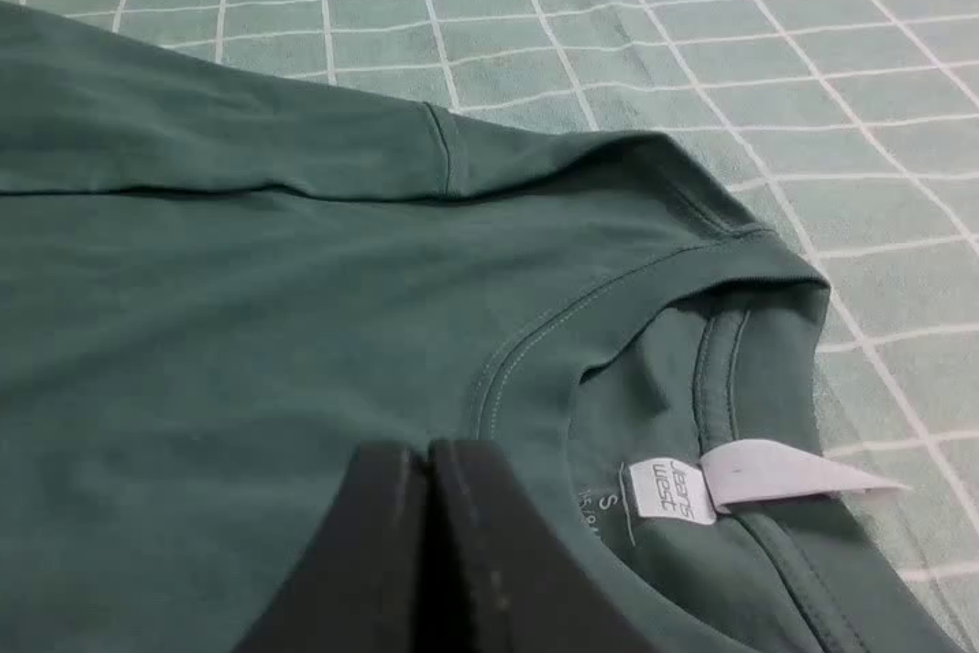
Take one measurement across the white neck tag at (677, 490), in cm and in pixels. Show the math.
Physical size ≈ 2.1 cm
Opposite edges: (626, 484), (707, 494)
Apparent size = √((707 − 626)² + (494 − 484)²) = 82 px
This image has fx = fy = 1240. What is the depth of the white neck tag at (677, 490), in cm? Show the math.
Distance from the camera = focal length × physical size ÷ apparent size = 1240 × 2.1 ÷ 82 = 31.8 cm
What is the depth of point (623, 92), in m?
0.488
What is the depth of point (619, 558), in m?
0.299
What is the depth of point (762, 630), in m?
0.275
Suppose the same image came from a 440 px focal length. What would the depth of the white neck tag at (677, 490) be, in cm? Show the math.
Distance from the camera = focal length × physical size ÷ apparent size = 440 × 2.1 ÷ 82 = 11.3 cm
